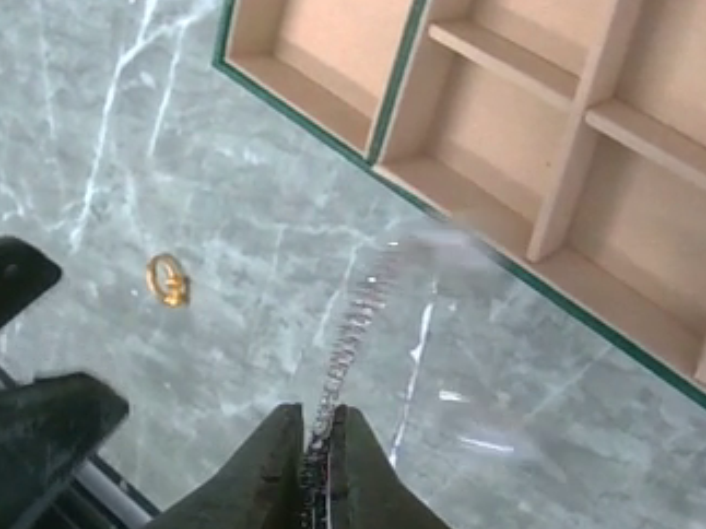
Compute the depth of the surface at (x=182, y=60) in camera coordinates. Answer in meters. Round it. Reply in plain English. The depth of the surface at (x=182, y=60) is 0.32 meters.
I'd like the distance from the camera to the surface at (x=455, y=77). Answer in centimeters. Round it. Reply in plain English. Along the camera's viewing axis, the surface at (x=455, y=77) is 23 centimeters out.
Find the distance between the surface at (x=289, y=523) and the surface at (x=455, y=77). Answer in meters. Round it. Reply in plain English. The distance of the surface at (x=289, y=523) from the surface at (x=455, y=77) is about 0.15 meters.
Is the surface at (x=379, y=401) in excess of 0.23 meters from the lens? Yes.
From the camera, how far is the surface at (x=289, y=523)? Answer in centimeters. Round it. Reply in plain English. From where the picture was taken, the surface at (x=289, y=523) is about 11 centimeters away.
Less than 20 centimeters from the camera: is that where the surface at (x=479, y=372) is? No.
